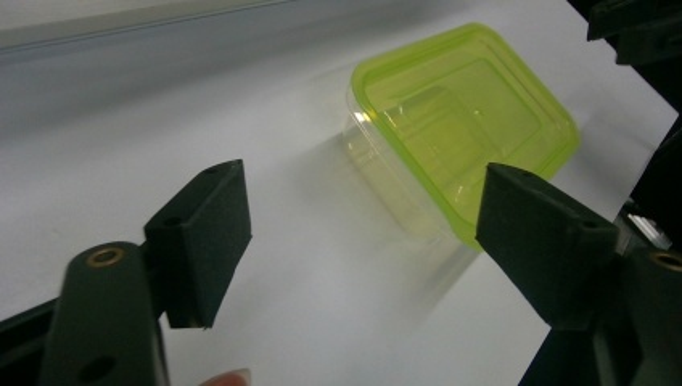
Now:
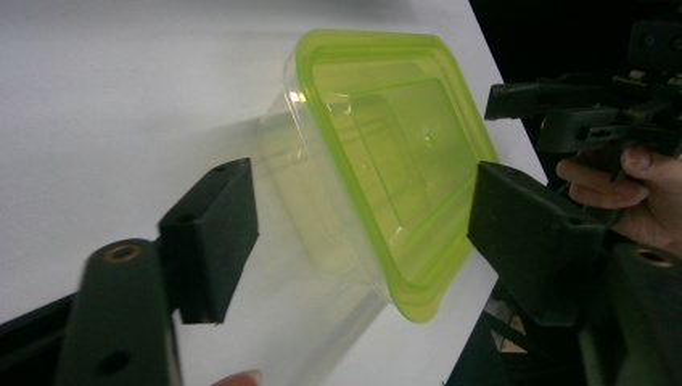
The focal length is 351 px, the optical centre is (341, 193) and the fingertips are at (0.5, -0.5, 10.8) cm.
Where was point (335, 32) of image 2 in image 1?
[377, 59]
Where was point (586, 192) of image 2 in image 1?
out of view
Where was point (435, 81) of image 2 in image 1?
[482, 60]
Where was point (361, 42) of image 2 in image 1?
[400, 58]
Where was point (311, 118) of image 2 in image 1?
[373, 126]
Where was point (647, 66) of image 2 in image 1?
out of view
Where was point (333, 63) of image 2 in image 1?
[385, 77]
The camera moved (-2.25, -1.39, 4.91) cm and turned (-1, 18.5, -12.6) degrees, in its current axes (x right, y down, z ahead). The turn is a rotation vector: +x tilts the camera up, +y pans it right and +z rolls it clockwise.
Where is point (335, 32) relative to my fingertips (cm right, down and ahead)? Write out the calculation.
In image 1: (377, 59)
Lens distortion: small
With the camera's turn undone = (377, 59) rotated by (1, -18.5, 12.6) degrees = (293, 50)
Disparity in x = 293 - 335 = -42 px
Pixels from centre = 293 - 341 = -48 px
Depth = (focal length * move right - pixels from centre * move ahead) / disparity = (351 * (-2.25) - (-48) * 4.91) / (-42) = (-789.75 - (-235.68)) / (-42) = -554.07 / (-42) = 13.2 cm
Right of the camera = (x - centre x) * depth / focal length = (335 - 341) * 13.2 / 351 = -0.2 cm
Down from the camera = (y - centre y) * depth / focal length = (32 - 193) * 13.2 / 351 = -6.1 cm
From the fingertips = (right, down, depth) - fingertips = (-0.2, -6.1, 13.2) - (0.5, -0.5, 10.8) = (-0.7, -5.6, 2.4) cm
Between the fingers? no
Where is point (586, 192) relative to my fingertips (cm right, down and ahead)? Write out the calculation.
In image 1: out of view, so can't triangulate
Depth by eye ≈ 25.6 cm
Right of the camera ≈ 18.1 cm
Down from the camera ≈ -0.1 cm
From the fingertips = (right, down, depth) - fingertips = (18.1, -0.1, 25.6) - (0.5, -0.5, 10.8) = (17.6, 0.4, 14.8) cm
Between the fingers? no
